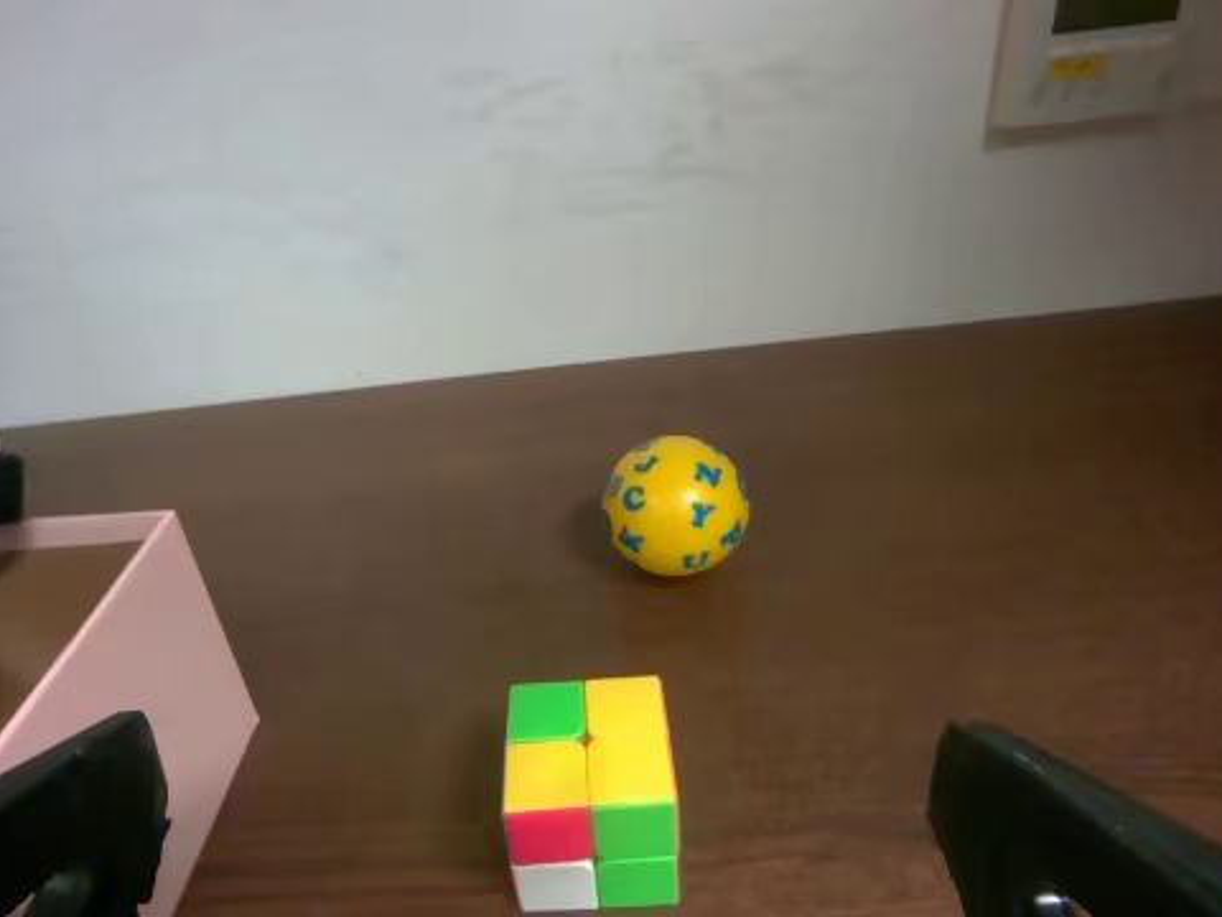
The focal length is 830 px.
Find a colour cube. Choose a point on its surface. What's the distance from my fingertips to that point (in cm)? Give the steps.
Where the fingertips would meet: pixel (556, 759), depth ~ 9.5 cm
Colour cube: pixel (591, 788), depth ~ 23.3 cm
Forward = object depth - fingertip depth = 23.3 - 9.5 = 13.8 cm
Right of the fingertips ~ 1.0 cm
Down from the fingertips ~ 5.9 cm
Total distance = sqrt(forward**2 + right**2 + down**2) = sqrt(13.8**2 + 1.0**2 + 5.9**2) = 15.0 cm
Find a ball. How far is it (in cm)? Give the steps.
Location: (675, 495)
Opposite edges: (604, 505), (747, 505)
Apparent size = 747 - 604 = 143 px
Real size ~ 6.3 cm
Distance from the camera = focal length * real size / apparent size = 830 * 6.3 / 143 = 36.6 cm
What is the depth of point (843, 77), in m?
0.54
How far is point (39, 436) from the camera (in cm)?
60.9
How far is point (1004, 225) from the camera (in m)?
0.59
